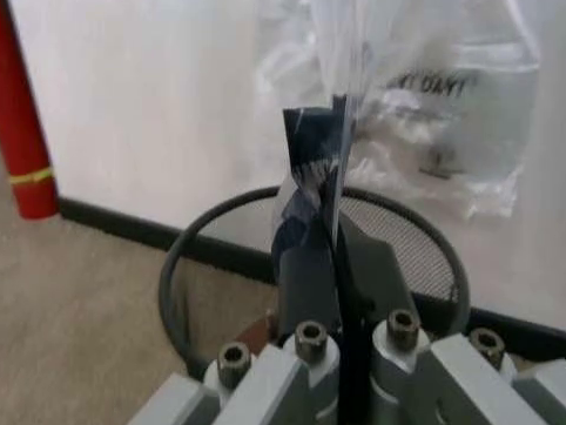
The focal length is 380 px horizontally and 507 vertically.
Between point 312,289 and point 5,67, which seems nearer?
point 312,289

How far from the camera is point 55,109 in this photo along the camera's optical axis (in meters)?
0.859

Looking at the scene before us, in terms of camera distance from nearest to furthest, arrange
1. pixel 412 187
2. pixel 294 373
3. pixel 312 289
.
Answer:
1. pixel 294 373
2. pixel 312 289
3. pixel 412 187

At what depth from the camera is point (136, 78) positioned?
726 millimetres

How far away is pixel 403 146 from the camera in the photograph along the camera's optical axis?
0.475 metres

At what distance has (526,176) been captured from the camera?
0.491 metres

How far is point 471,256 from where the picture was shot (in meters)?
0.555

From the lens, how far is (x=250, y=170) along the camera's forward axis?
2.216ft

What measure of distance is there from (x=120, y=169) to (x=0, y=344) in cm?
32.5

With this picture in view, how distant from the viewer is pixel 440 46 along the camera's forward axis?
1.421 ft

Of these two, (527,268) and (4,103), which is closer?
(527,268)

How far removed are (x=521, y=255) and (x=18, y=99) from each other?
1.042 meters

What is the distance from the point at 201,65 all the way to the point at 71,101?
1.186 ft

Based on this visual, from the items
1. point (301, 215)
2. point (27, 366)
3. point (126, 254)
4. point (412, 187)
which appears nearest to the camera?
point (301, 215)

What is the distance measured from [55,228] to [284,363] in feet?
3.387

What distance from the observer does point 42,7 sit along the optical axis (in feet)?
2.547

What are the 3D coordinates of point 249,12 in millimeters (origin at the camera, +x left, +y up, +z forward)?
(50, 227, 587)

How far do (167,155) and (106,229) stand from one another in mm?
275

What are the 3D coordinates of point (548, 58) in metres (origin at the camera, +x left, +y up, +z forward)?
(-0.313, 0.136, 0.445)

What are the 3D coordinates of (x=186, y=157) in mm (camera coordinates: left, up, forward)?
(183, 77, 731)

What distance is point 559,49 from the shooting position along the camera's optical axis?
17.26 inches

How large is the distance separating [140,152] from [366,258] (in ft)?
2.431

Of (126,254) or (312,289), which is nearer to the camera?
(312,289)
